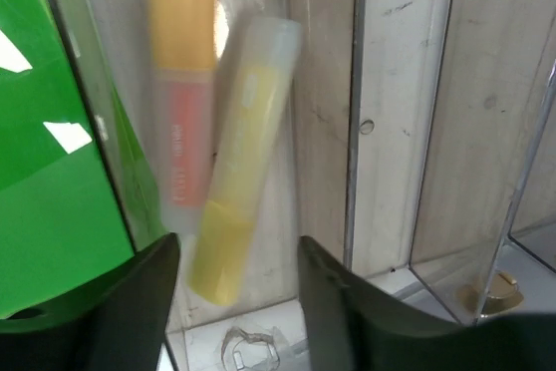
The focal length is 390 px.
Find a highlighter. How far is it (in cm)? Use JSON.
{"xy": [271, 44], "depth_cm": 15.4}
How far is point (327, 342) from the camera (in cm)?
9.9
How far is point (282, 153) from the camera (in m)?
0.193
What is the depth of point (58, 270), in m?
0.193
